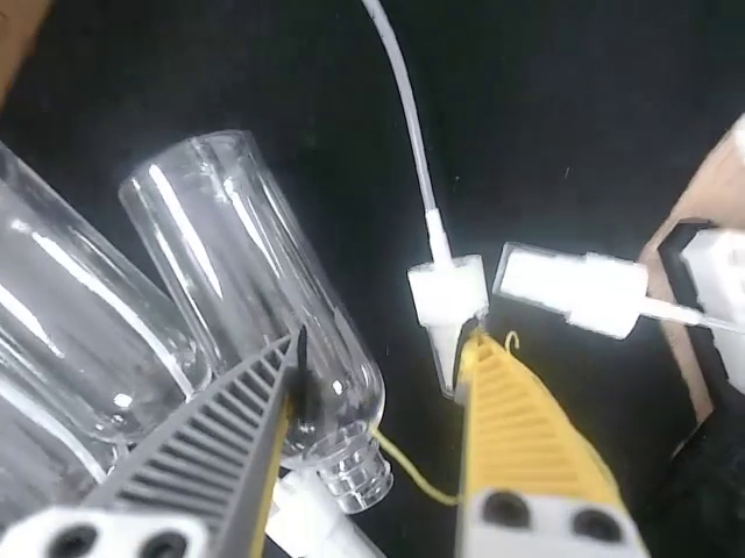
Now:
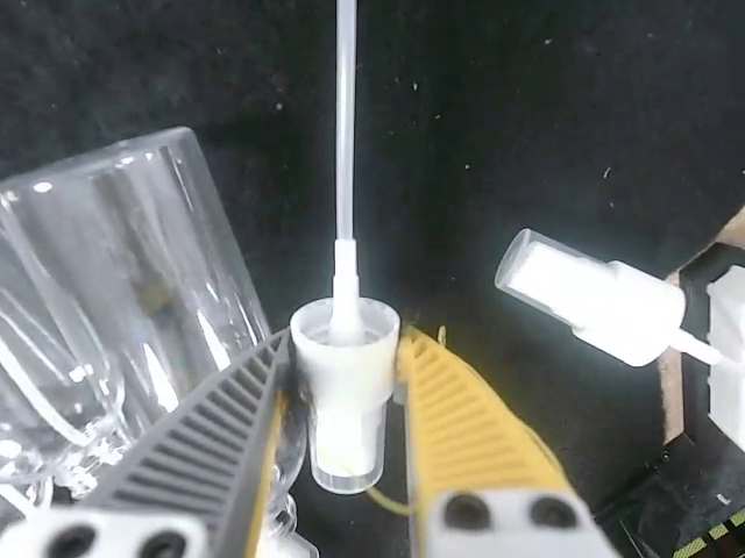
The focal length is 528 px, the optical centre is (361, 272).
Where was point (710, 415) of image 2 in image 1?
[730, 381]
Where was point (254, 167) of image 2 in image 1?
[297, 197]
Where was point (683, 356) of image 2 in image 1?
[688, 329]
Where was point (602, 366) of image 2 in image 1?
[613, 345]
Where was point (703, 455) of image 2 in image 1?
[736, 430]
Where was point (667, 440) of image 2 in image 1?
[700, 420]
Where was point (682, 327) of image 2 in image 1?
[674, 297]
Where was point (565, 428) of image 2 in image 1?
[594, 412]
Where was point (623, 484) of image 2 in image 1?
[667, 472]
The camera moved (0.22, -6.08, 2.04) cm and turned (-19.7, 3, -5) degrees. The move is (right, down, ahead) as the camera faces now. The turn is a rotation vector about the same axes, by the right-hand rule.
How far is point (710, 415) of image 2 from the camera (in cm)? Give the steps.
Same point in image 1: (730, 381)
Lens distortion: small
Corrected for the turn = (730, 381) rotated by (19.7, -3, 5) degrees = (681, 226)
Parallax in y = 226 − 415 = -189 px
Pixels from centre = 226 − 272 = -46 px
Depth = (focal length × move down − pixels from centre × move ahead) ÷ parallax = (528 × (-6.08) − (-46) × 2.04) ÷ (-189) = (-3210.24 − (-93.84)) ÷ (-189) = -3116.4 ÷ (-189) = 16.5 cm
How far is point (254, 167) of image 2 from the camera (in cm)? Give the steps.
Same point in image 1: (297, 197)
Lens distortion: small
Corrected for the turn = (297, 197) rotated by (19.7, -3, 5) degrees = (275, -15)
Parallax in y = -15 − 167 = -182 px
Pixels from centre = -15 − 272 = -287 px
Depth = (focal length × move down − pixels from centre × move ahead) ÷ parallax = (528 × (-6.08) − (-287) × 2.04) ÷ (-182) = (-3210.24 − (-585.48)) ÷ (-182) = -2624.76 ÷ (-182) = 14.4 cm
